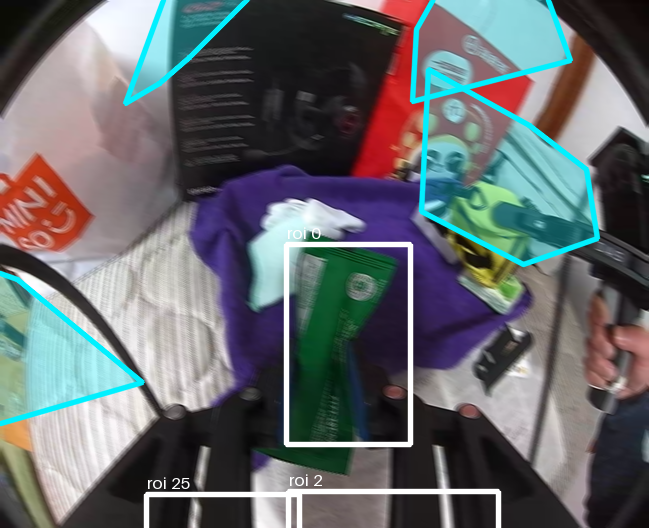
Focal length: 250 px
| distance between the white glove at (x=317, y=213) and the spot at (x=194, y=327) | 142 millimetres |
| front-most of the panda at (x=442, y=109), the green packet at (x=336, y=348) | the green packet |
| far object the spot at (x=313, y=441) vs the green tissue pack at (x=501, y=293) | the green tissue pack at (x=501, y=293) |
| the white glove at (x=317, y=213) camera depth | 210 millimetres |
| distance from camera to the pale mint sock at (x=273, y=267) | 195 millimetres |
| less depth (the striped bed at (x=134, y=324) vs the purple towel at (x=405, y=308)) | the striped bed |
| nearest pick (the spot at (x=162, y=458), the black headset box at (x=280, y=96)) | the spot at (x=162, y=458) |
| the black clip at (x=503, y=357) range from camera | 223 millimetres |
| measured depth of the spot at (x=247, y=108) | 185 millimetres |
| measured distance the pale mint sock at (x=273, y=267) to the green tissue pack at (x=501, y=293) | 240 millimetres |
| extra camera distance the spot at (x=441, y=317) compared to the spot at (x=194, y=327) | 47 millimetres |
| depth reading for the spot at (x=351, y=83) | 187 millimetres |
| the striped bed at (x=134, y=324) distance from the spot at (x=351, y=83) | 303 millimetres |
